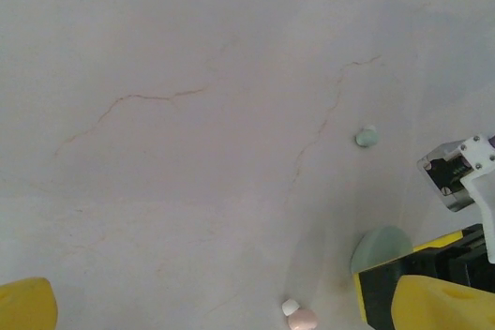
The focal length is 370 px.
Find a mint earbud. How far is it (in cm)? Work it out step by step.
Location: (367, 135)
Edge pixels: (355, 142), (377, 131)
Span in pixels = sqrt((377 - 355)**2 + (142 - 131)**2) = 25 px
True span ~ 2.4 cm
Depth = focal length * true span / span in pixels = 370 * 2.4 / 25 = 35.5 cm
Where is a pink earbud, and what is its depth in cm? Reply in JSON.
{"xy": [303, 321], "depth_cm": 26.1}
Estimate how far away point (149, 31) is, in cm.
31.0
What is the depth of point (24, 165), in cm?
23.8
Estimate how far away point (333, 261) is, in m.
0.301
